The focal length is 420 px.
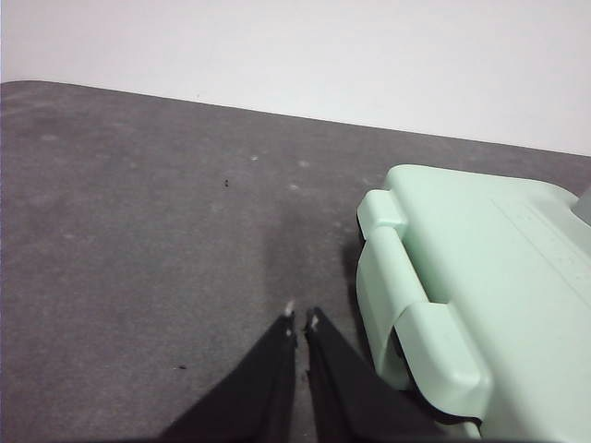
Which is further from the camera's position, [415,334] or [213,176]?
[213,176]

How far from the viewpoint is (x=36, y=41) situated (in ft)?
2.023

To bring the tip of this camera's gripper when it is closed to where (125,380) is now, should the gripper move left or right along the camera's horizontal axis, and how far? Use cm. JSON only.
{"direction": "left", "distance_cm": 10.1}

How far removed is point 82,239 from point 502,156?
0.632 meters

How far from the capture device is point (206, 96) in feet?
2.227

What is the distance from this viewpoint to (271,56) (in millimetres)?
652

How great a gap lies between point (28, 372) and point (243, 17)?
21.60 inches

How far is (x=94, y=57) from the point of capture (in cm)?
63.5

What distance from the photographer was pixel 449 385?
17.8 centimetres

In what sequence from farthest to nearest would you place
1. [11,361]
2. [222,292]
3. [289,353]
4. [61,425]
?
[222,292] → [11,361] → [61,425] → [289,353]

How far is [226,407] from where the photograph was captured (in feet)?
0.242

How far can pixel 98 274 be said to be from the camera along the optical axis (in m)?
0.307

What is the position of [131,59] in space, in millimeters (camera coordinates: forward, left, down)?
(640, 259, -247)

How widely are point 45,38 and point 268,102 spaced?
0.337 meters

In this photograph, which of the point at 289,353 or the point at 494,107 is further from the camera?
the point at 494,107

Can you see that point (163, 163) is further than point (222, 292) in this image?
Yes

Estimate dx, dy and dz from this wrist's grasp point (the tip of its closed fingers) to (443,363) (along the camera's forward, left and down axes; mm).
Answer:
(60, -60, 32)

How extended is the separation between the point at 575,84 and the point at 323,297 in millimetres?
659

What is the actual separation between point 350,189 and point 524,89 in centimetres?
42.4

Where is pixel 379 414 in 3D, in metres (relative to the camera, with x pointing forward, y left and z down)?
(0.071, -0.013, 0.032)

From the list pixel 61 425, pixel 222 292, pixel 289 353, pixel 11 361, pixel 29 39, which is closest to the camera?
pixel 289 353

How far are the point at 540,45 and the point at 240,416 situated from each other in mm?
782

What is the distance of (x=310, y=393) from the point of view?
25.2 cm

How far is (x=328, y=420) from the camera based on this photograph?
86 millimetres

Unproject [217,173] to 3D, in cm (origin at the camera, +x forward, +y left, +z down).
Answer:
(47.6, 9.7, -5.6)

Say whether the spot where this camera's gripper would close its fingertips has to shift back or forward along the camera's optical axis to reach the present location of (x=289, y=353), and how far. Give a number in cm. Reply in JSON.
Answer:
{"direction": "back", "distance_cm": 2.6}

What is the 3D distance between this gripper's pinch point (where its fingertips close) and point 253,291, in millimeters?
201
